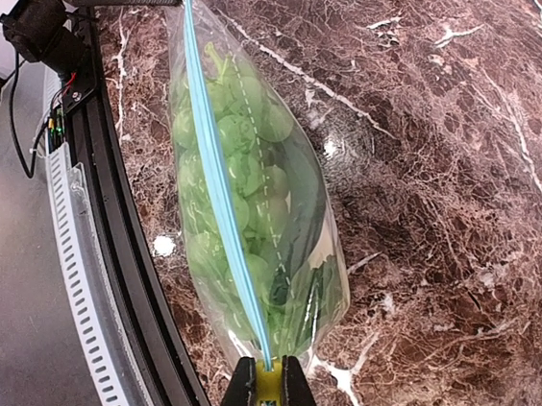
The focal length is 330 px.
**Question:** What's the distance from my viewpoint to the point at <63, 312>?
**Answer:** ~308 millimeters.

**Question:** Check which of the point at <8, 218> and the point at <504, 167> is farther from the camera.
**Answer:** The point at <8, 218>.

**Question:** Measure the point at <63, 312> to the point at <504, 167>, straight line.
**Answer:** ~461 millimeters.

